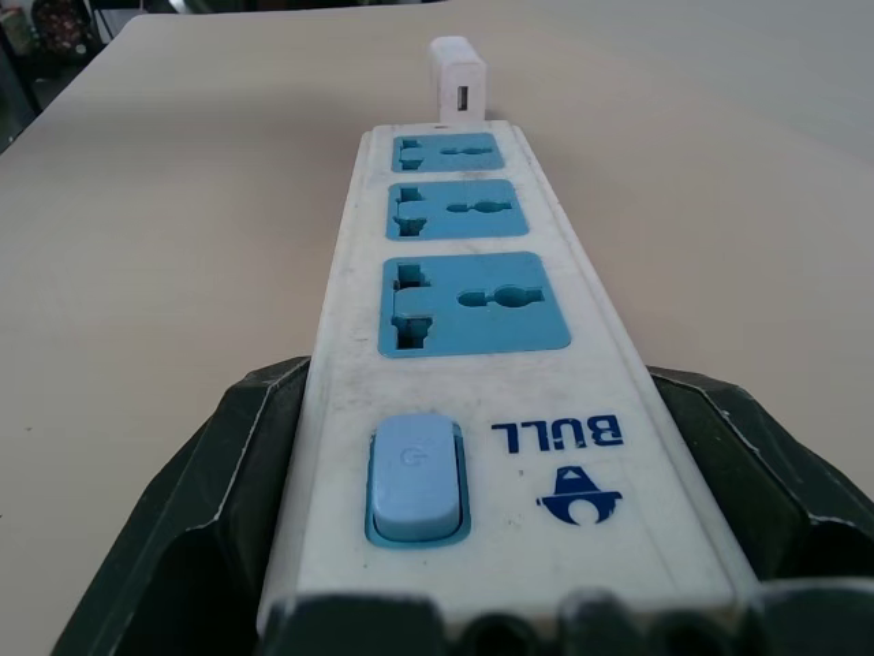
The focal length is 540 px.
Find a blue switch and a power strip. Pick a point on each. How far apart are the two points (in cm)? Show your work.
Blue switch: pixel (414, 458), depth ≈ 7.0 cm
Power strip: pixel (481, 399), depth ≈ 8.1 cm
Gap in the image plane ≈ 1.1 cm
Depth gap = 8.1 − 7.0 = 1.1 cm
Distance = √(gap in the image plane² + depth gap²) = √(1.1² + 1.1²) = 1.6 cm
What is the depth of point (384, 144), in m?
0.169
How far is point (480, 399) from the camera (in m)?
0.081
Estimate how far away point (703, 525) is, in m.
0.065
